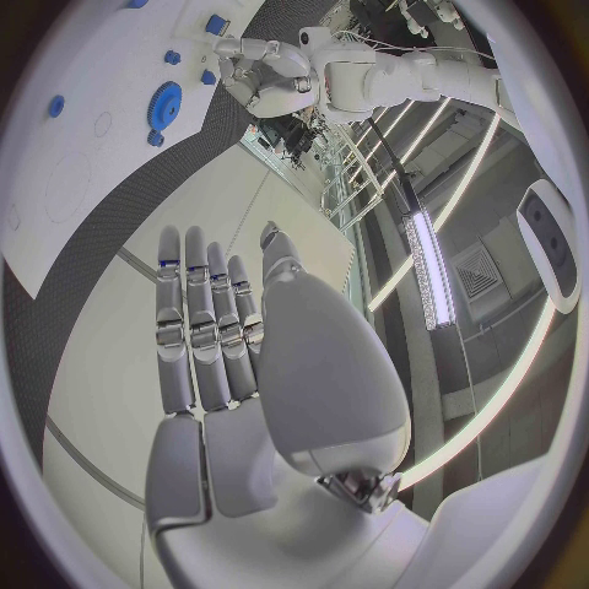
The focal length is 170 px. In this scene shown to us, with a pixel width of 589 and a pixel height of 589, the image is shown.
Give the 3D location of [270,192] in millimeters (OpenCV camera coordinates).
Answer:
(-139, -621, 1166)

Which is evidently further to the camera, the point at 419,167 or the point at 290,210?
the point at 419,167

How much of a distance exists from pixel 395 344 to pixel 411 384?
1.580 ft

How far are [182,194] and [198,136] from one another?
34.91 inches

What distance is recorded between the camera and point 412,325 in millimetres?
1772

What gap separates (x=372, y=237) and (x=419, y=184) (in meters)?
1.64

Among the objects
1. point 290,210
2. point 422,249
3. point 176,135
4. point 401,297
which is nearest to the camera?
point 176,135

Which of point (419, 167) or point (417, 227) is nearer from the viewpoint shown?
point (417, 227)

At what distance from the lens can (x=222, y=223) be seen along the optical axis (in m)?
1.07

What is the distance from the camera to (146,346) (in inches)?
29.34

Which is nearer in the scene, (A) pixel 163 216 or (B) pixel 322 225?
(A) pixel 163 216

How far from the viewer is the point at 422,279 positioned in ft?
1.62

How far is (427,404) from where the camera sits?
1.30 metres

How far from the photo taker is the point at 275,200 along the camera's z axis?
1183mm

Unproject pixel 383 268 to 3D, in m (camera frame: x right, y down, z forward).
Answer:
(1.482, -0.330, 2.354)

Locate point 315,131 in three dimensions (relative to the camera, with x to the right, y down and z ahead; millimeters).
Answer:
(324, -1562, 1619)

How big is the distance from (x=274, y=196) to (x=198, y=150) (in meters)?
0.91

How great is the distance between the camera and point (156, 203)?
279 mm

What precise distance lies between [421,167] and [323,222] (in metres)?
3.22

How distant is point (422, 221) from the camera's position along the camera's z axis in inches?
19.92

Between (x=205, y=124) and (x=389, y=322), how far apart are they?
248.7cm

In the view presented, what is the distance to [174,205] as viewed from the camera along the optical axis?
0.92 meters

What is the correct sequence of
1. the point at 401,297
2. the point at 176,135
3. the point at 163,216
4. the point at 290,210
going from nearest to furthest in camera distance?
the point at 176,135 < the point at 163,216 < the point at 290,210 < the point at 401,297
